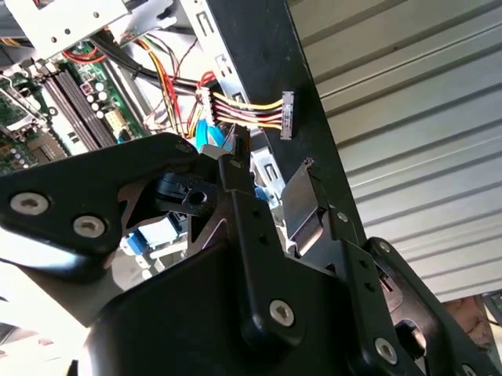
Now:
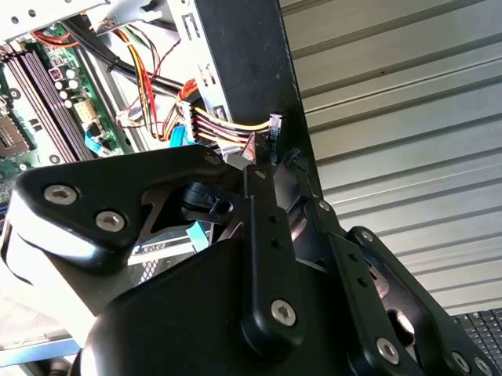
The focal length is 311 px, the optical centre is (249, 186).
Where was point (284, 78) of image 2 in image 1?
[294, 59]
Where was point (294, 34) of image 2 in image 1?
[303, 21]
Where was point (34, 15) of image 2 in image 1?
[69, 32]
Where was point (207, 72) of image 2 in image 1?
[223, 63]
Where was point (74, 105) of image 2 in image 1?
[105, 115]
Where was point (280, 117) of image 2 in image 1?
[292, 93]
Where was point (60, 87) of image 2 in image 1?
[91, 100]
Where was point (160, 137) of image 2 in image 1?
[186, 135]
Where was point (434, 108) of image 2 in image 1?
[453, 77]
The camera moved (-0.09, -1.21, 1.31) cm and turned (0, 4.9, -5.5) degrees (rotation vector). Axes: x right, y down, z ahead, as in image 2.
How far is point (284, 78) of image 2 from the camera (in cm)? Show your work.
Match in image 1: (294, 59)
Lens distortion: small
With the camera's turn undone = (294, 59) rotated by (0, -4.9, 5.5) degrees = (279, 64)
Disparity in y = 64 - 78 = -14 px
Pixels from centre = 64 - 186 = -122 px
Depth = (focal length * move down - pixels from centre * move ahead) / disparity = (311 * (-1.21) - (-122) * 1.31) / (-14) = (-376.31 - (-159.82)) / (-14) = -216.49 / (-14) = 15.5 cm
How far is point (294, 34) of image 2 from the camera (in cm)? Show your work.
Match in image 1: (303, 21)
Lens distortion: small
With the camera's turn undone = (303, 21) rotated by (0, -4.9, 5.5) degrees = (291, 28)
Disparity in y = 28 - 34 = -6 px, too small to triangulate
Depth by eye: about 30.4 cm
